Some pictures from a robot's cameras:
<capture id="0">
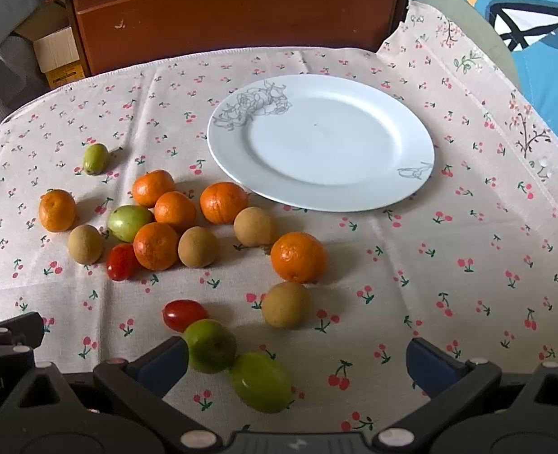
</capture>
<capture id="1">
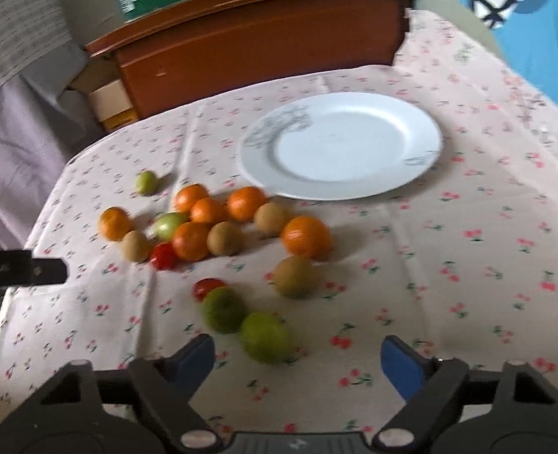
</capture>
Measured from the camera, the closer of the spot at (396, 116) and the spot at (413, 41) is the spot at (396, 116).
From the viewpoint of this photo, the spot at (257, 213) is 26.6 centimetres away.
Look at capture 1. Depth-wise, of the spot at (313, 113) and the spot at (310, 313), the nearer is the spot at (310, 313).
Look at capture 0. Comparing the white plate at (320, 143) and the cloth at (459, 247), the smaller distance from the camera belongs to the cloth.
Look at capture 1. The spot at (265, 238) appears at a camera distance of 27.0 centimetres.
